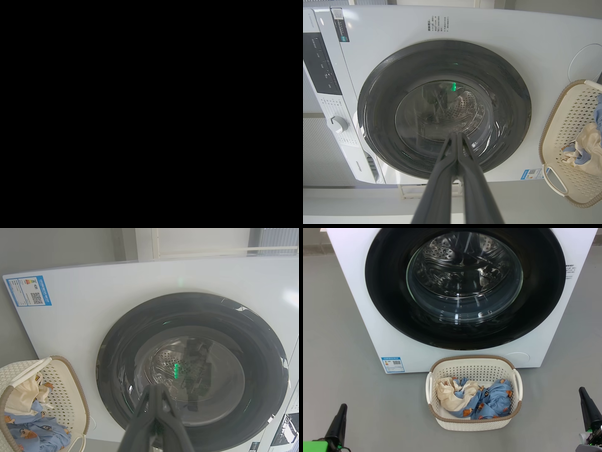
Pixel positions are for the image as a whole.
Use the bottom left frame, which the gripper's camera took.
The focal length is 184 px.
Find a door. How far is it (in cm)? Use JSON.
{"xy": [193, 312], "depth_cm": 36.5}
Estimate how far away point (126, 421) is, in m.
0.534
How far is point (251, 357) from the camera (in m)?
0.406
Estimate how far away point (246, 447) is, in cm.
58.5
